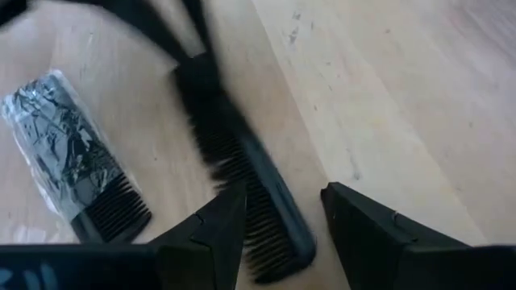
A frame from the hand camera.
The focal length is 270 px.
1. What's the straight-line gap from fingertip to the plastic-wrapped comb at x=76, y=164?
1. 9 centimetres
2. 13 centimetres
1. 9 centimetres
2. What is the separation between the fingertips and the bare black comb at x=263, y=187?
1 centimetre
